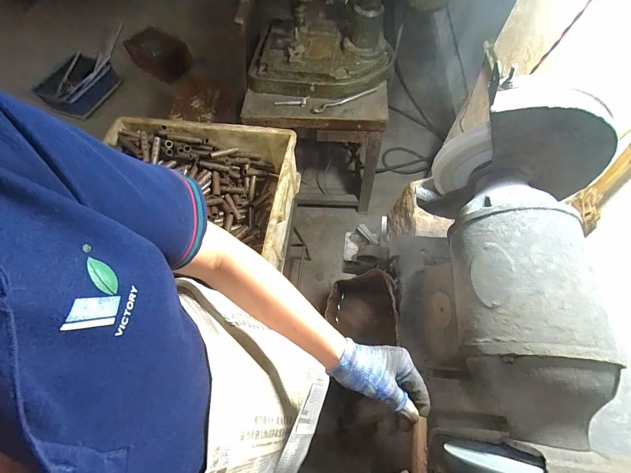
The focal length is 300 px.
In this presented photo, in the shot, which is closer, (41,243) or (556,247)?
(41,243)

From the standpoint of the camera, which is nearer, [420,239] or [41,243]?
[41,243]

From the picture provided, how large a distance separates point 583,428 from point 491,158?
1.154ft

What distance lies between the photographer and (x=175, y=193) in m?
0.285

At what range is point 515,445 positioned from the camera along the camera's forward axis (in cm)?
32.0

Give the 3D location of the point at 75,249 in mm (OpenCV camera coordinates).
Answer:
(-145, 8, 179)

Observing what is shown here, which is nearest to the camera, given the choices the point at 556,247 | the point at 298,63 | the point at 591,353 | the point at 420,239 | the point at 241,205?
the point at 591,353

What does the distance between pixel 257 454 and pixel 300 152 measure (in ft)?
5.426

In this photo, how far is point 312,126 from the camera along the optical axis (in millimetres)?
1059

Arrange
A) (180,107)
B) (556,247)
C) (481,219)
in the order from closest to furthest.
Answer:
(556,247), (481,219), (180,107)

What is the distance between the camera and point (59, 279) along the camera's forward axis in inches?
6.47

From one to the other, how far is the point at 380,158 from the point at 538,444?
5.211 ft

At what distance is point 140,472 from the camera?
192 mm

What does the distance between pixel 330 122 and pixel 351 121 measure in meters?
0.073

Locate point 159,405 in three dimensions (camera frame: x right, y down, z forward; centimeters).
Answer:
(-11.4, 12.4, 21.7)

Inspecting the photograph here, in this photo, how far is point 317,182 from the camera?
1.654m

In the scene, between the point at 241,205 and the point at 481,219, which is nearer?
the point at 481,219

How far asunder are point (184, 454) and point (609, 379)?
39.8 cm

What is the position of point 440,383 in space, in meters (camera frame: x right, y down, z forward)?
(0.226, 0.266, 0.536)

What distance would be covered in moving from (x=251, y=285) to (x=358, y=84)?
37.50 inches

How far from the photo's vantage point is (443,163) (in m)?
0.479

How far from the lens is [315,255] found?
147.8 centimetres

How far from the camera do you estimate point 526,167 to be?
0.442 m
